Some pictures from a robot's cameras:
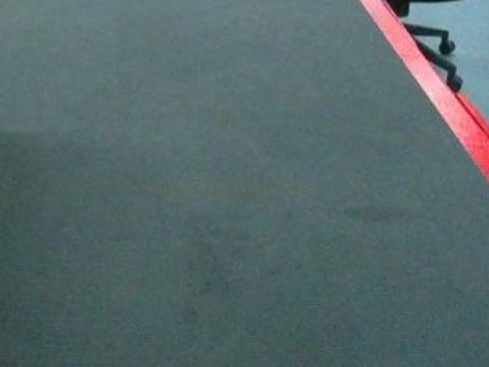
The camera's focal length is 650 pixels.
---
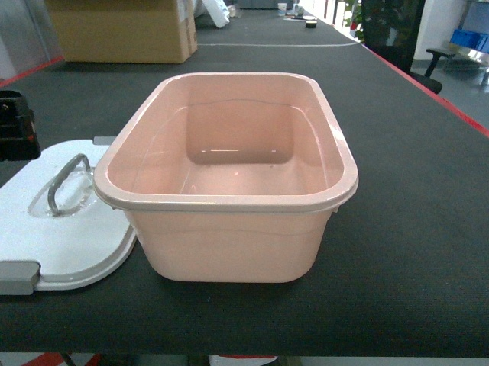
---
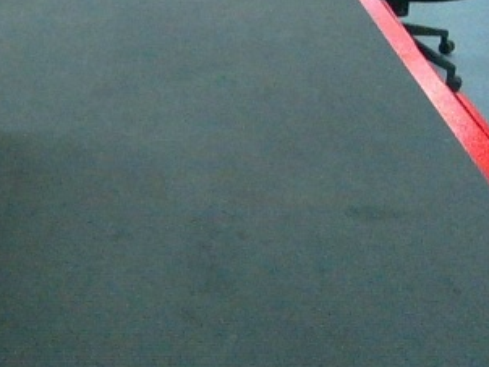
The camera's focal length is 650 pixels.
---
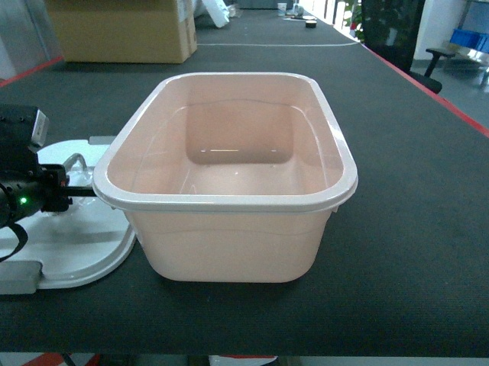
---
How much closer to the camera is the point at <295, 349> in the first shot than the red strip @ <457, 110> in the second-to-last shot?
0.249 meters
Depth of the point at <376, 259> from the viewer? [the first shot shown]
0.439 meters
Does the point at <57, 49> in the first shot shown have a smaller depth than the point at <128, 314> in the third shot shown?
No
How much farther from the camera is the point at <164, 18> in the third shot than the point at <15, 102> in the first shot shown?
0.206 meters
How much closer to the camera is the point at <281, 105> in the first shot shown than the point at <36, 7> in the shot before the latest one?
0.188 meters
